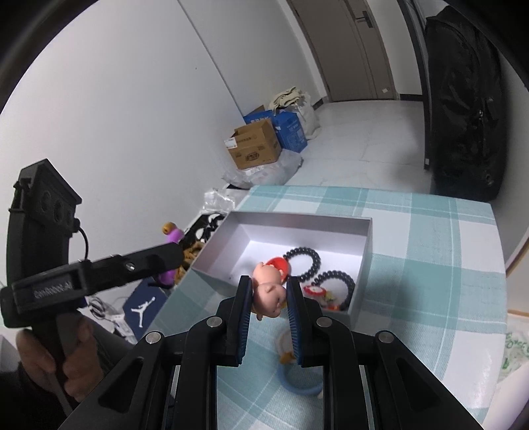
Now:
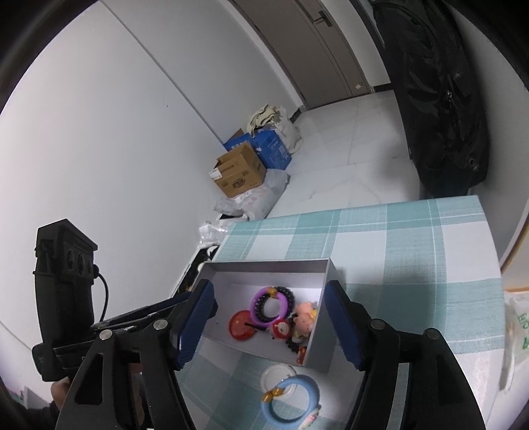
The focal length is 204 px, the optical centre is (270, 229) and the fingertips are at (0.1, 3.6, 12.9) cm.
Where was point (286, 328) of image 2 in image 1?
[315, 288]
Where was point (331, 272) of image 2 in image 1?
[370, 235]
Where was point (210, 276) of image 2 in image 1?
[233, 227]
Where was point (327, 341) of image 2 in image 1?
[360, 298]
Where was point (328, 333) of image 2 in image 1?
[362, 290]
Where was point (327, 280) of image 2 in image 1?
[366, 242]
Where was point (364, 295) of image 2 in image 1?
[388, 265]
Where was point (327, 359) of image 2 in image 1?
[356, 315]
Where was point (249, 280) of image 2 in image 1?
[273, 237]
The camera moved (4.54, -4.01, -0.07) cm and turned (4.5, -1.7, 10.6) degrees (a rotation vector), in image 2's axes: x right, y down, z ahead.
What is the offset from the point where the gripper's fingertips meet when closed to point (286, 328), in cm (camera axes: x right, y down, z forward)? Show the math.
Match in image 1: (315, 288)
Lens distortion: small
With the camera's turn undone = (315, 288) rotated by (-4.5, 1.7, -10.6) degrees = (335, 296)
Disparity in x = 335 - 286 = 49 px
Pixels from centre = 335 - 270 = 65 px
Depth = (focal length × move right - pixels from centre × move ahead) / disparity = (204 × 4.54 - 65 × (-0.07)) / 49 = (926.16 - (-4.55)) / 49 = 930.71 / 49 = 19.0 cm
Right of the camera ≈ 1.6 cm
Down from the camera ≈ 10.1 cm
From the fingertips = (right, down, depth) - fingertips = (1.6, 10.1, 19.0) - (0.1, 3.6, 12.9) = (1.5, 6.5, 6.1) cm
Would closing now pinch that exact spot? no
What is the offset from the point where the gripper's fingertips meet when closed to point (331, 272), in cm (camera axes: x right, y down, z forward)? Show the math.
Match in image 1: (370, 235)
Lens distortion: too large to triangulate
Depth ≈ 17.4 cm
Right of the camera ≈ 5.5 cm
Down from the camera ≈ 3.8 cm
From the fingertips = (right, down, depth) - fingertips = (5.5, 3.8, 17.4) - (0.1, 3.6, 12.9) = (5.4, 0.2, 4.5) cm
Would closing now pinch that exact spot? no
